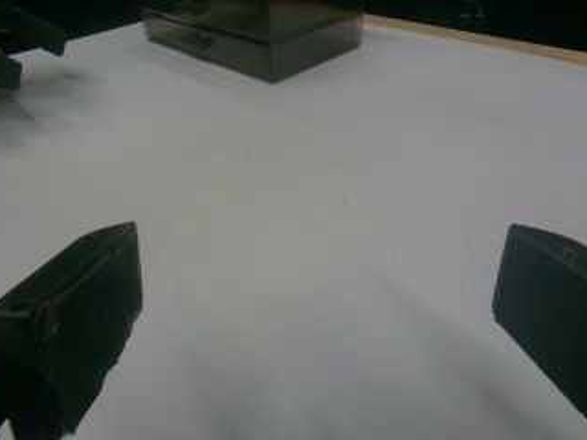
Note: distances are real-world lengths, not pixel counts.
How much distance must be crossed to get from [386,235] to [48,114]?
31.0 cm

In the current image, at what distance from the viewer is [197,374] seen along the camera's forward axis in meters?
0.16

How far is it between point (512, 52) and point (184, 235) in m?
0.36

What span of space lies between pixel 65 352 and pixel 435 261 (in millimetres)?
172

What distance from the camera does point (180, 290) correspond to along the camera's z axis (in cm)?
18.8

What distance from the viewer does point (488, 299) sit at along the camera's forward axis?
0.18 m

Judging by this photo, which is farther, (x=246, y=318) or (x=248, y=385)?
(x=246, y=318)

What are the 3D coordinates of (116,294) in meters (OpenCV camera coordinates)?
(-0.035, 0.015, 0.077)

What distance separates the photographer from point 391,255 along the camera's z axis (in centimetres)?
20.1

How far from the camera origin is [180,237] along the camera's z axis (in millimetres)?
216

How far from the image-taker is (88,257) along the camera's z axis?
0.07m

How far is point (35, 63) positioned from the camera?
0.44 meters

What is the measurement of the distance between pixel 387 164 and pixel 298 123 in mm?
82

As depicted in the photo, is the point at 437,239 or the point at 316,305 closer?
the point at 316,305

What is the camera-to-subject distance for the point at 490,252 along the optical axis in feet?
0.66

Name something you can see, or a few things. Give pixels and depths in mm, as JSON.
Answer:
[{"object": "box", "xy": [265, 32], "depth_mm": 340}]

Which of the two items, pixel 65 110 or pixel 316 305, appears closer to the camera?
pixel 316 305

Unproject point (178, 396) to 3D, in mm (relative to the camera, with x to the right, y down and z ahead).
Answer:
(-44, 67, 149)
